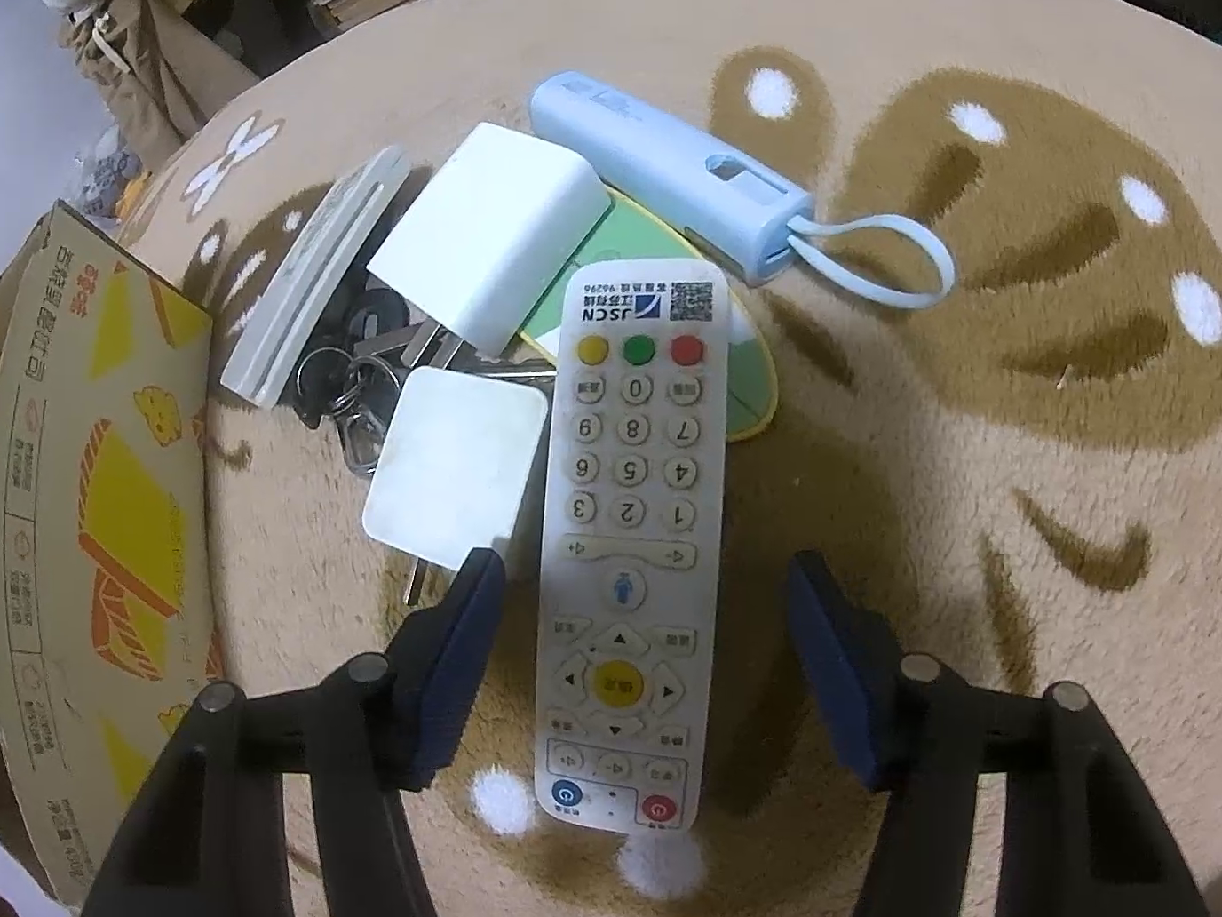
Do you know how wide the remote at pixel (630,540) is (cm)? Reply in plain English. Maybe 4.2 centimetres.
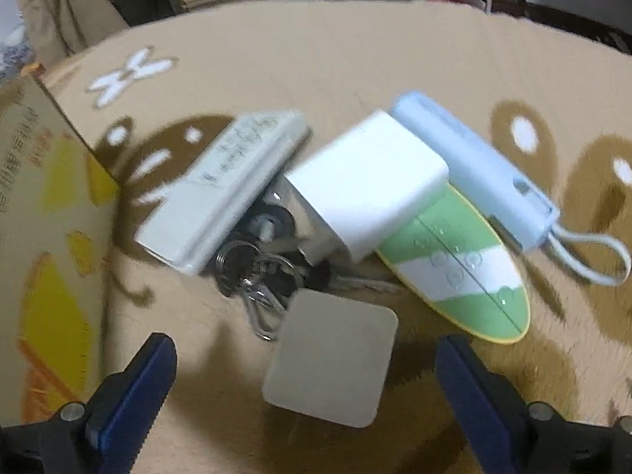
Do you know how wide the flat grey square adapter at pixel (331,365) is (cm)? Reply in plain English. Maybe 4.7 centimetres.
